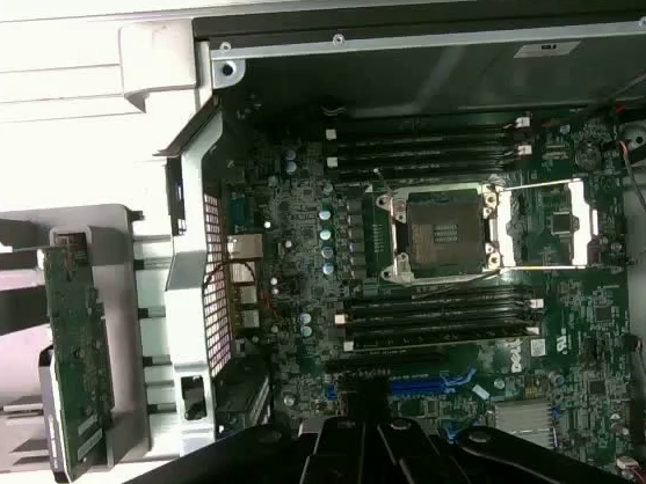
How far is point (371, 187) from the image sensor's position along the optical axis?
353 mm

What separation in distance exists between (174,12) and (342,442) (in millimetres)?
380

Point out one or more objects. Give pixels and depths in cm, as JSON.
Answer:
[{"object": "motherboard", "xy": [314, 241], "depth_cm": 35.4}, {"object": "gpu", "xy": [78, 358], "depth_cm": 31.2}]

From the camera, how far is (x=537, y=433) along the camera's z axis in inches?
13.64

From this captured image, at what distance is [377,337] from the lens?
13.75 inches

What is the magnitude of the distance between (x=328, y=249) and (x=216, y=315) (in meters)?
0.108

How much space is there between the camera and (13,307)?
0.319 m

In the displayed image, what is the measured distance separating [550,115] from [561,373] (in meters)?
0.202

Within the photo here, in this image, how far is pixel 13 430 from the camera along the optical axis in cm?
36.4

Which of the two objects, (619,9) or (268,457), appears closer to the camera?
(268,457)

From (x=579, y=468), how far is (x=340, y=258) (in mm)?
271

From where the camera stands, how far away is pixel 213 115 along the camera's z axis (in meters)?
0.220

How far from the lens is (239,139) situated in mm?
278

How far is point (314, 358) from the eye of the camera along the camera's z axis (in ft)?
1.160

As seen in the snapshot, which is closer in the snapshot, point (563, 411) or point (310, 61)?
point (310, 61)

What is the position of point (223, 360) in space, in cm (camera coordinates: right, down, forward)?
(-6.3, 7.5, 28.8)

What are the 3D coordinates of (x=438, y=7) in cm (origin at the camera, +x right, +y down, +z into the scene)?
(5.2, -10.4, 20.4)

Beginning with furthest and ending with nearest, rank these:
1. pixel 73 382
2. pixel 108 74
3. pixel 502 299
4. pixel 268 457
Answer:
pixel 108 74, pixel 502 299, pixel 73 382, pixel 268 457
